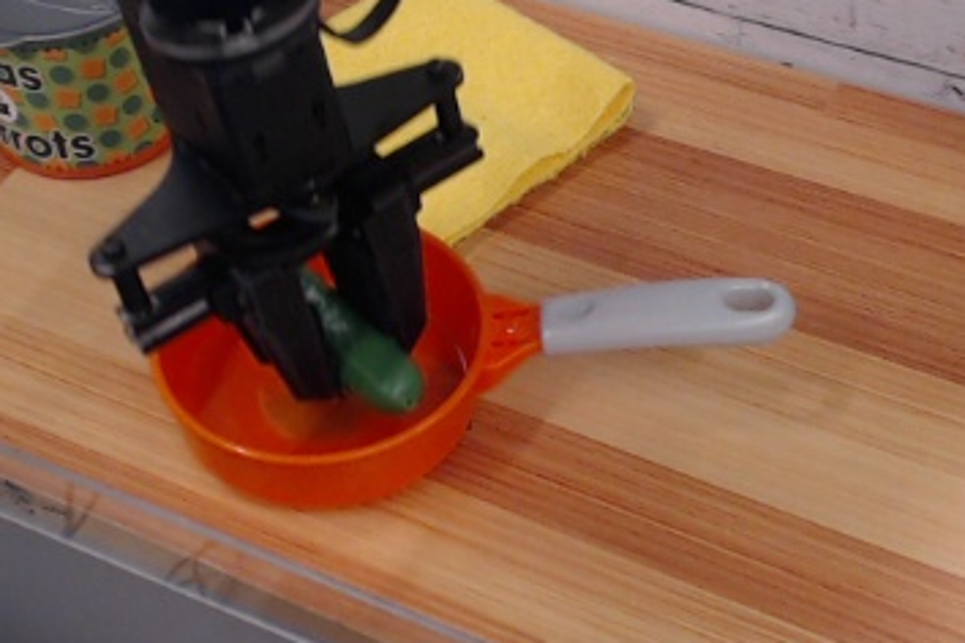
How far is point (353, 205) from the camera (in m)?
0.410
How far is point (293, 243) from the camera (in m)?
0.404
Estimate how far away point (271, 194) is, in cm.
38.5
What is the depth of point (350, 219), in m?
0.412
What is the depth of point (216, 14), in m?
0.356
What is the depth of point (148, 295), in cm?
38.9
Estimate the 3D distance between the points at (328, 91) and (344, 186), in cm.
3.8
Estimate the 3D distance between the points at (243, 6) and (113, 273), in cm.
7.0
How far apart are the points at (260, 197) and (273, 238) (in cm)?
2.1
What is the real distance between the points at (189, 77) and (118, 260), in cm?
4.5
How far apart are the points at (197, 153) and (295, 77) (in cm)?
4.2
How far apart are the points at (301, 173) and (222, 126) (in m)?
0.024
